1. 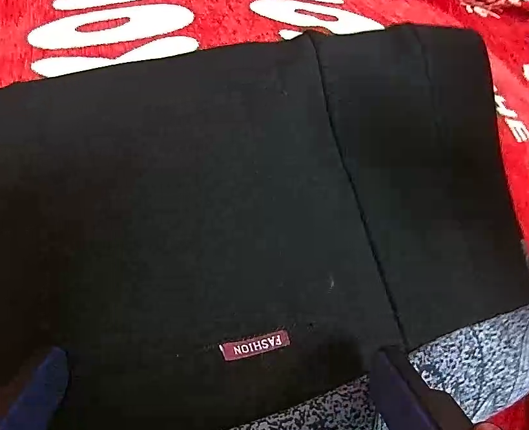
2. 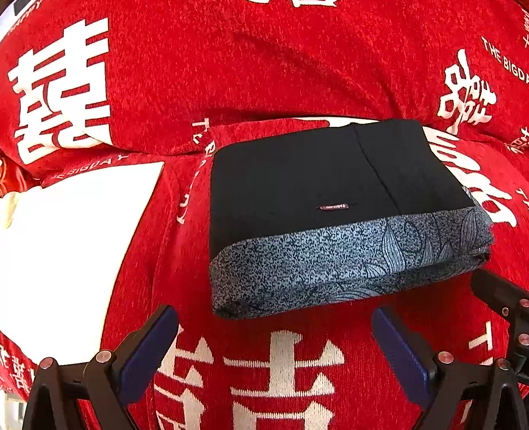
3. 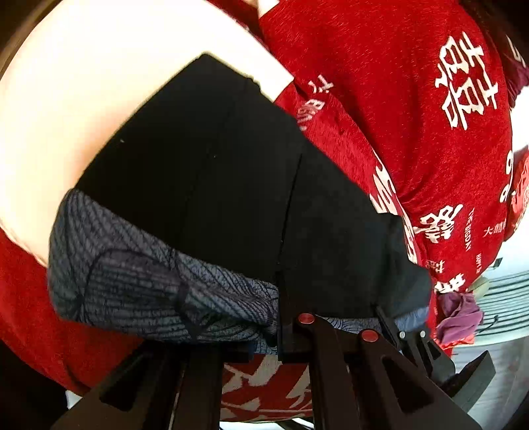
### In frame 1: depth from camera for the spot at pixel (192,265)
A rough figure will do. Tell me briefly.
Roughly 0.13 meters.

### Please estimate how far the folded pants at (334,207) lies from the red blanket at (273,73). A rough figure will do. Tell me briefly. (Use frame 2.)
Somewhere around 0.28 meters.

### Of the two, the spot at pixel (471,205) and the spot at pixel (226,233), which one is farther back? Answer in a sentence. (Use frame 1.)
My answer is the spot at pixel (471,205).

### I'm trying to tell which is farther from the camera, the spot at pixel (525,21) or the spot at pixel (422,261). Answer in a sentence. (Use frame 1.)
That would be the spot at pixel (525,21).

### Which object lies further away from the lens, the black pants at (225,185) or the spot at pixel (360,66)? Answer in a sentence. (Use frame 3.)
It's the spot at pixel (360,66).

